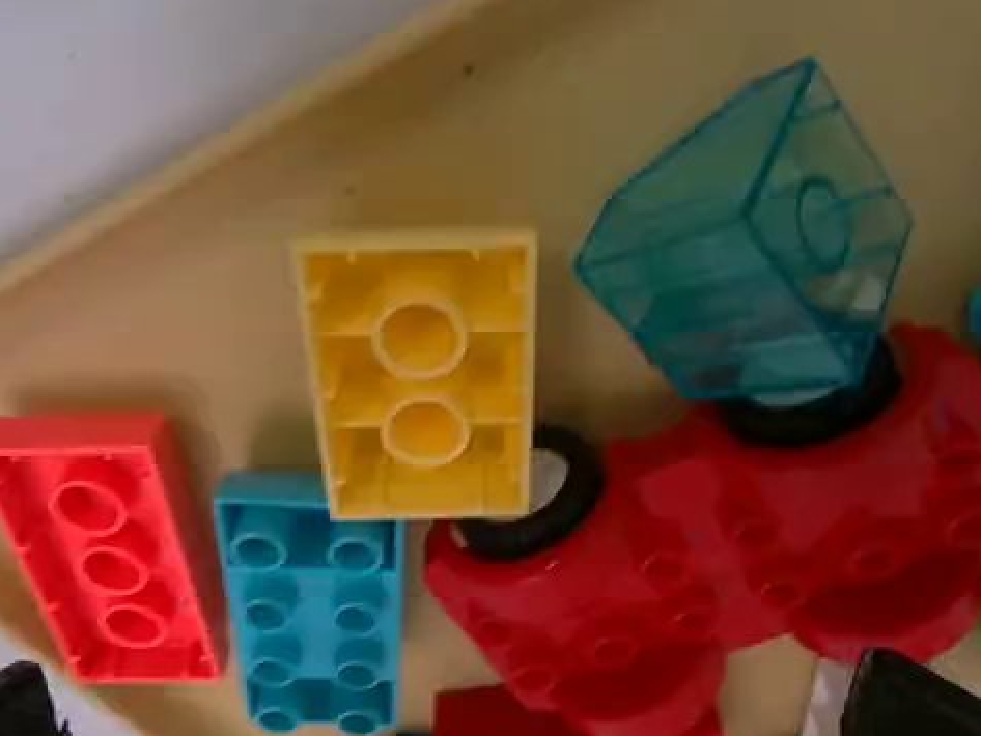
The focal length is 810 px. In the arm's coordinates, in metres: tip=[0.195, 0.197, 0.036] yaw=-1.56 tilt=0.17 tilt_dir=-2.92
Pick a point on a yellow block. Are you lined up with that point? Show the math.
Yellow block: pixel (502, 378)
Spot straight below the gripper: (440, 469)
Gap right in the picture ≈ 0.010 m
Gap up in the picture ≈ 0.014 m
Picture right, in the arm's axes = (cos(yaw), sin(yaw)) = (cos(-1.56), sin(-1.56)) = (0.011, -1.000)
Picture up, in the arm's axes = (-sin(yaw), cos(yaw)) = (1.000, 0.011)
Move = gap right * picture right + gap up * picture up = 0.010 * (0.011, -1.000) + 0.014 * (1.000, 0.011) = (0.014, -0.010) m
Target = tip + move = (0.195, 0.197) + (0.014, -0.010) = (0.209, 0.187) m
Distance to move = sqrt(0.014^2 + (-0.010)^2) = 0.017 m
Lined up (within 0.02 m)? 0.017 < 0.02, so yes
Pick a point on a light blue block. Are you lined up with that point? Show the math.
Light blue block: pixel (316, 608)
Spot straight below the gripper: (440, 469)
Gap right in the picture ≈ -0.023 m
Gap up in the picture ≈ -0.036 m
Picture right, in the arm's axes = (cos(yaw), sin(yaw)) = (cos(-1.56), sin(-1.56)) = (0.011, -1.000)
Picture up, in the arm's axes = (-sin(yaw), cos(yaw)) = (1.000, 0.011)
Move = gap right * picture right + gap up * picture up = -0.023 * (0.011, -1.000) + (-0.036) * (1.000, 0.011) = (-0.036, 0.023) m
Target = tip + move = (0.195, 0.197) + (-0.036, 0.023) = (0.159, 0.220) m
Distance to move = sqrt((-0.036)^2 + 0.023^2) = 0.043 m
Lined up (within 0.02 m)? 0.043 >= 0.02, so no
